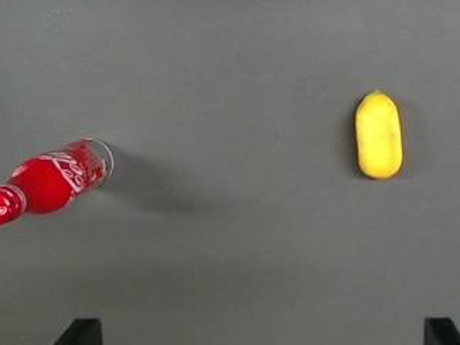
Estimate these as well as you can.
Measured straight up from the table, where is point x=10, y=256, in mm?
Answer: approx. 0 millimetres
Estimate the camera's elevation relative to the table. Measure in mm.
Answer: approx. 578 millimetres
